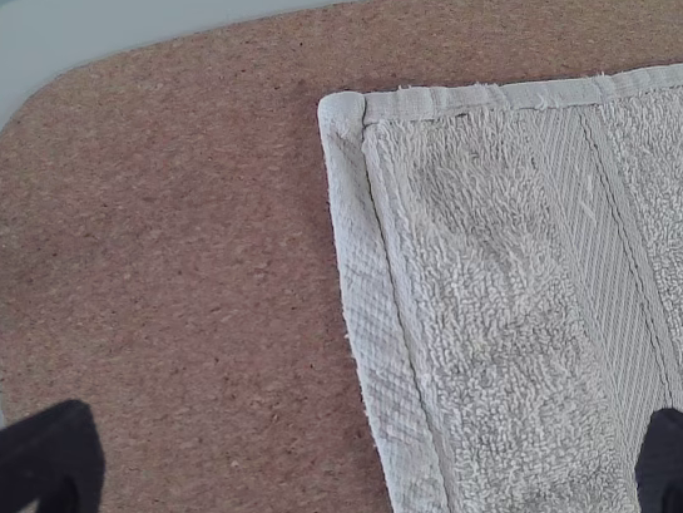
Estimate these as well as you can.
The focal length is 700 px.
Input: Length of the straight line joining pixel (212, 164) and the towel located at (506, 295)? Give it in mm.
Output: 88 mm
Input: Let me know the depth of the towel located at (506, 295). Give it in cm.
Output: 17.9 cm
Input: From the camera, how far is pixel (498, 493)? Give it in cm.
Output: 16.6 cm
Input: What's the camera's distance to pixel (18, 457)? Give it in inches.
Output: 2.8 in
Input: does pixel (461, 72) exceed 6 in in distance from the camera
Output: yes
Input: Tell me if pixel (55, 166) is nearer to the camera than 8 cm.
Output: no
